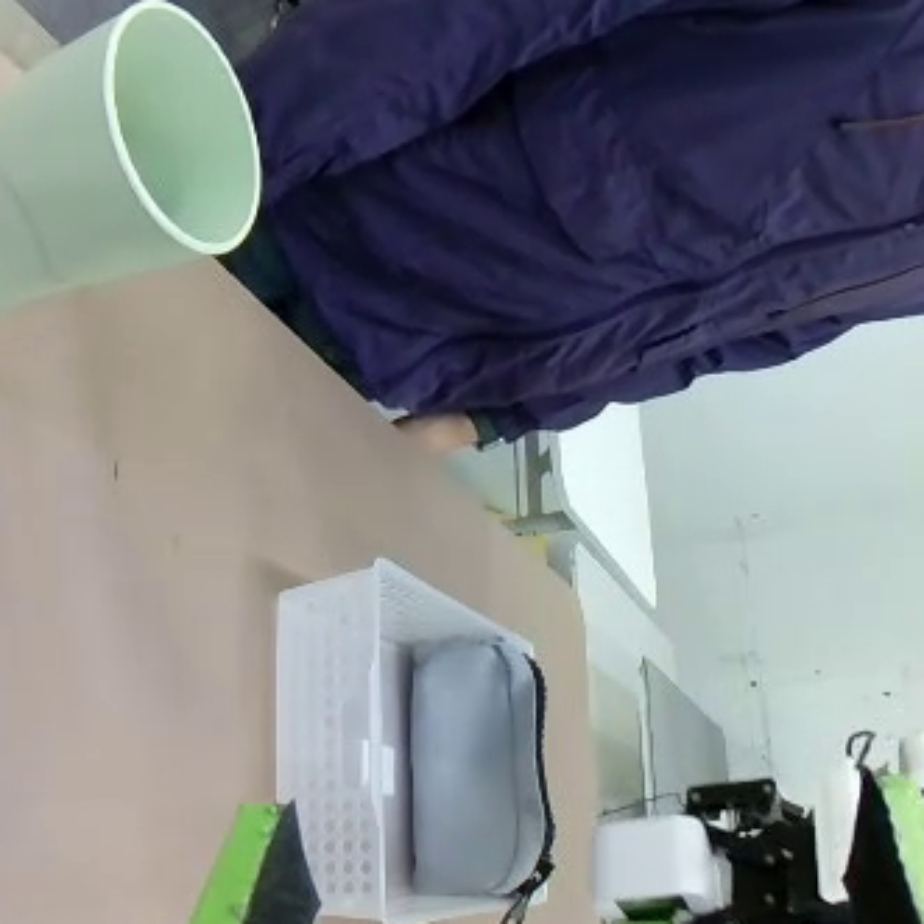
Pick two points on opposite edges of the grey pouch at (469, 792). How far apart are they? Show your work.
Real span ≈ 9.8 cm
Edges: (410, 796), (544, 789)
Span in pixels = √((544 - 410)² + (796 - 789)²) = 134 px
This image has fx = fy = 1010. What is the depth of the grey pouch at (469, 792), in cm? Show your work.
Depth = focal length · real span / span in pixels = 1010 · 9.8 / 134 = 73.9 cm
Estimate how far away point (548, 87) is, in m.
0.618
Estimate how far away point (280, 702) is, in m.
0.586
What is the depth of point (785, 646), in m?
3.578
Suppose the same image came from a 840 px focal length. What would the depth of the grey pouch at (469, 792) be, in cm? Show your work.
Depth = focal length · real span / span in pixels = 840 · 9.8 / 134 = 61.4 cm
